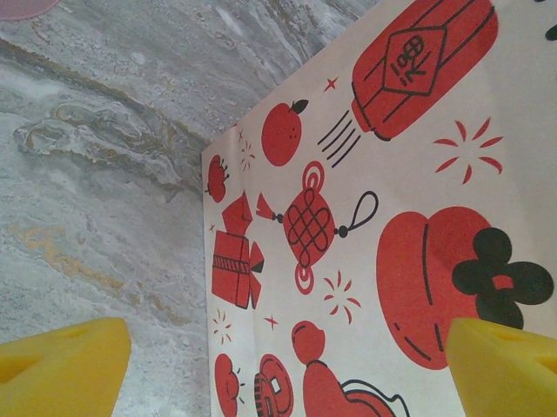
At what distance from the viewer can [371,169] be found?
142mm

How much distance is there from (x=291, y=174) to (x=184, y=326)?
0.140 m

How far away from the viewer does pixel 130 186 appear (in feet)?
0.789

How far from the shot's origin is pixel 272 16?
14.93 inches

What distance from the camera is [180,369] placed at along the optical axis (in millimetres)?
235

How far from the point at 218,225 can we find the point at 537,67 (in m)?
0.203

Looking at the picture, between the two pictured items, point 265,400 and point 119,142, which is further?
point 119,142

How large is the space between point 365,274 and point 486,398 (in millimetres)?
68

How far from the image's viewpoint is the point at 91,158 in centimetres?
22.8

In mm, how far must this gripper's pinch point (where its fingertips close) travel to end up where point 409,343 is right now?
57

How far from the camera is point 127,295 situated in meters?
0.224

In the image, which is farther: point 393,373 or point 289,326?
point 289,326

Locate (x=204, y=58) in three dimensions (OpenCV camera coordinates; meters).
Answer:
(-0.071, -0.136, 0.306)

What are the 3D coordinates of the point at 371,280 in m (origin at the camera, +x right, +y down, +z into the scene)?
(0.036, 0.029, 0.139)

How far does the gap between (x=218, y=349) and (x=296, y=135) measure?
15.9cm

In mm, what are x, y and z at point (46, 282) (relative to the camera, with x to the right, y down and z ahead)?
(-138, 43, 198)

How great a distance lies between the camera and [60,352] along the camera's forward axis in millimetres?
70

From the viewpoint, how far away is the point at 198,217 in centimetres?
27.0

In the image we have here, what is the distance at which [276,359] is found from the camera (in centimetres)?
19.1

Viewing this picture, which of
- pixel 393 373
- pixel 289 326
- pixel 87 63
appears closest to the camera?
pixel 393 373

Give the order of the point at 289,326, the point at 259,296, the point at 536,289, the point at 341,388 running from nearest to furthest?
the point at 536,289, the point at 341,388, the point at 289,326, the point at 259,296

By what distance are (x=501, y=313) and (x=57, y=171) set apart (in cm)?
24.3

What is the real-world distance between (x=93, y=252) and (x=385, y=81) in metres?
0.198

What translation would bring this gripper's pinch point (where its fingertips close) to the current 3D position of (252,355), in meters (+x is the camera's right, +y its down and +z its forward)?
(-0.020, 0.057, 0.120)

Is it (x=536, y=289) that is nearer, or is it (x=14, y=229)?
(x=536, y=289)

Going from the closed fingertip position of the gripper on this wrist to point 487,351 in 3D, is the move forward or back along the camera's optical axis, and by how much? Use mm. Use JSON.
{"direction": "back", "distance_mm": 18}

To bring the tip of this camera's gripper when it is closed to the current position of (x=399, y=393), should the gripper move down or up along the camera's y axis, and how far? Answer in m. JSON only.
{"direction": "down", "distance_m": 0.034}
